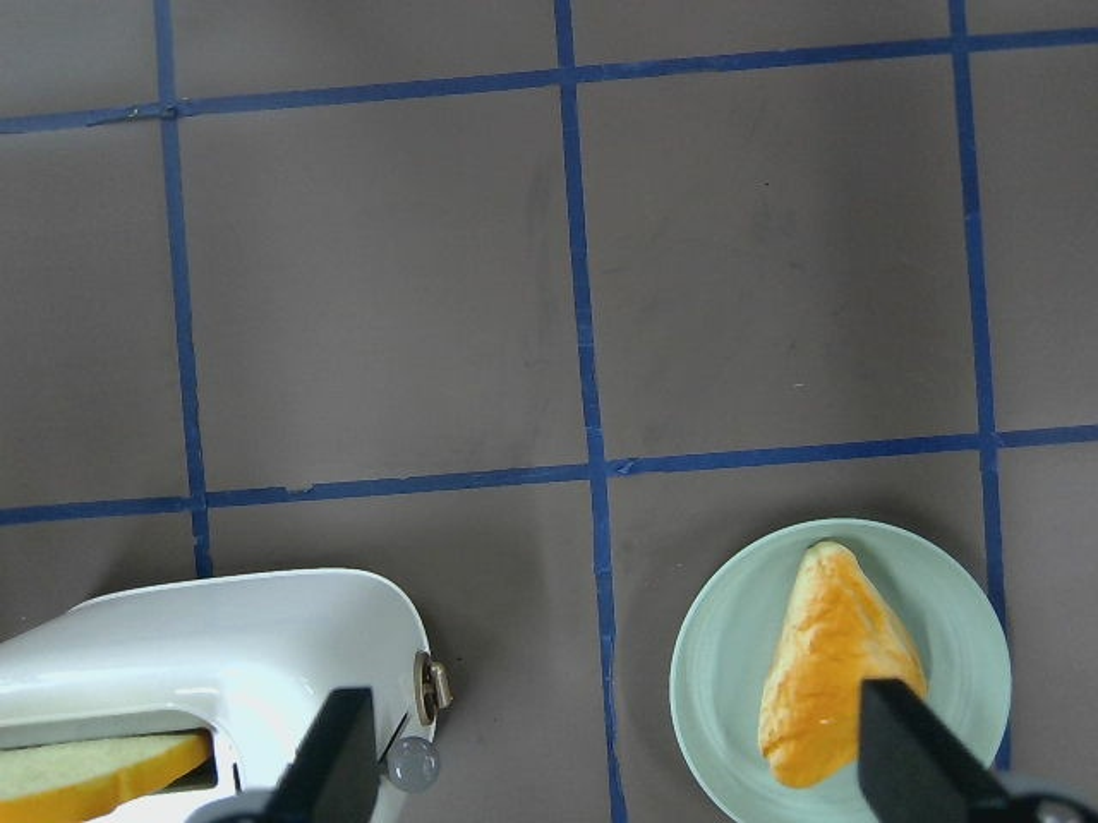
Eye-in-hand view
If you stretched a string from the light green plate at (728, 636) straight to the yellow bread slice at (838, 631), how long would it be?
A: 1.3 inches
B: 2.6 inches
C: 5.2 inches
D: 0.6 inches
B
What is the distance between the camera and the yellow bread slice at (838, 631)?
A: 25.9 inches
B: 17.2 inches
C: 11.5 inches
B
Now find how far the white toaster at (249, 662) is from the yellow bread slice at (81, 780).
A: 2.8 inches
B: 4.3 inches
A
